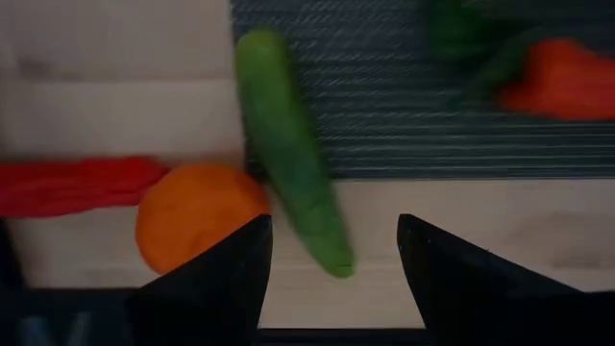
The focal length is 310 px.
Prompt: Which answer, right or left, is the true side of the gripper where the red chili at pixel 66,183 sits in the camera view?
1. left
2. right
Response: 1

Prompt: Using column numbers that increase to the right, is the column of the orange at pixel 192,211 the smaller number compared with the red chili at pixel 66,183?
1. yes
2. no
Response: 2

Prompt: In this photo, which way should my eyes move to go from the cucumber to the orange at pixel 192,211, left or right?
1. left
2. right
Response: 1

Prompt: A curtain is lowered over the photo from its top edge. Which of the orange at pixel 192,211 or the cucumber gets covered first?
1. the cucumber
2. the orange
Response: 1

